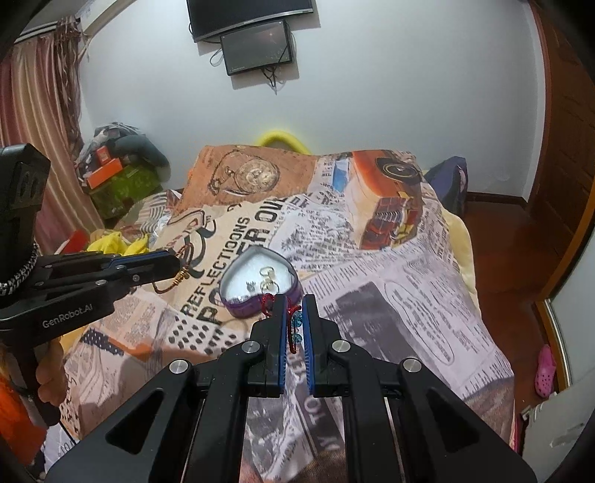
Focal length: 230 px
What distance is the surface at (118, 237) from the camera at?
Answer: Around 62.8 centimeters.
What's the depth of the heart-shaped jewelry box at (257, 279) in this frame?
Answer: It's about 29.6 centimeters away.
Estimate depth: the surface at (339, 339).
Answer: The surface at (339, 339) sits about 8.4 centimeters away.
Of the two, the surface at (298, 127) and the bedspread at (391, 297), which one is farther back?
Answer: The surface at (298, 127) is the farther one.
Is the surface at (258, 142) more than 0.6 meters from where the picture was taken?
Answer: Yes
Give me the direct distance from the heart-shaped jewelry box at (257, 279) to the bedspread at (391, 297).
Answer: Roughly 17.1 centimeters in a straight line.
